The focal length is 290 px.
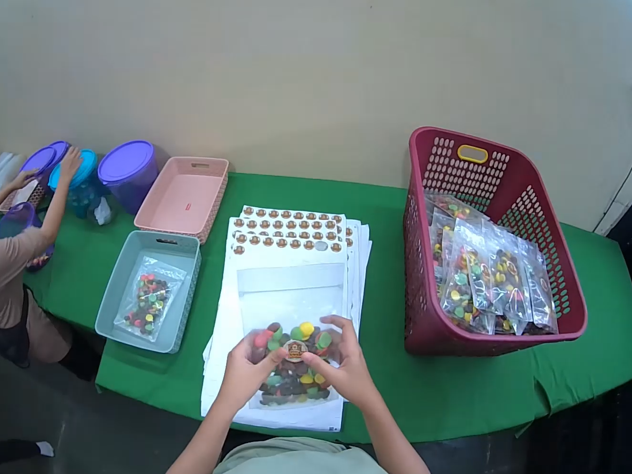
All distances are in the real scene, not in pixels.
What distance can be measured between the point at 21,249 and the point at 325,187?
0.924m

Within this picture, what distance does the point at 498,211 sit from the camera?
83.0 cm

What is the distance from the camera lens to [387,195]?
3.084 ft

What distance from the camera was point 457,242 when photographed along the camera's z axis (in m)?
0.547

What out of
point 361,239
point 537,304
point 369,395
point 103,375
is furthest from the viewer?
point 361,239

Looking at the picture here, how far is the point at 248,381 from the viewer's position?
0.337 metres

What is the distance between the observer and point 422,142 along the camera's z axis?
0.709 m

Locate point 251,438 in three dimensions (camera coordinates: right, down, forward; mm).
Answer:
(-118, 419, 492)

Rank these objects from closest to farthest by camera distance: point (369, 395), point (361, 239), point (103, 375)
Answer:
point (369, 395) < point (103, 375) < point (361, 239)

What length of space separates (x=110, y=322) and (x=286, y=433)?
51.8 cm

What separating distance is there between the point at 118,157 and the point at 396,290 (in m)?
0.963

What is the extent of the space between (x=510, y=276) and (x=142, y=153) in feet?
3.461

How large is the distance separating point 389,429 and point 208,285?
1.888ft

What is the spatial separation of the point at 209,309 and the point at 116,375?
310mm

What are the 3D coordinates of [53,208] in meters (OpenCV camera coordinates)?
(-0.728, -0.081, 0.570)

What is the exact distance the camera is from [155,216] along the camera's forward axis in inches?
33.01

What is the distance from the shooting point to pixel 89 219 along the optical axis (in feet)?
2.605

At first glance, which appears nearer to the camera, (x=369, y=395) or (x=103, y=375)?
(x=369, y=395)

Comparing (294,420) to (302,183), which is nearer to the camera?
(294,420)

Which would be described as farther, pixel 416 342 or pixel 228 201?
pixel 228 201

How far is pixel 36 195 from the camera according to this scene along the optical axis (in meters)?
0.840

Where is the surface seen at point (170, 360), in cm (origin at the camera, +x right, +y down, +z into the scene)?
(-33.6, 29.7, 58.9)

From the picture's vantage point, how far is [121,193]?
924 mm
